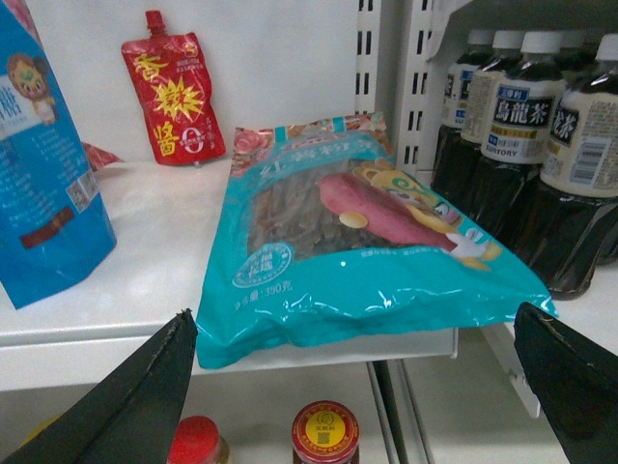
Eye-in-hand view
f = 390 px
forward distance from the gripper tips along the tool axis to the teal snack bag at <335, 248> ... 13.6 cm.
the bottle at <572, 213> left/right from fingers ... Right 19.2 cm.
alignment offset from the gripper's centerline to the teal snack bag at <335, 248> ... Right 0.3 cm; down 5.8 cm.
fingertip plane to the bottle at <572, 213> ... 19.8 cm.
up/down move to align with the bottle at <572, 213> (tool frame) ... Down 6.4 cm.
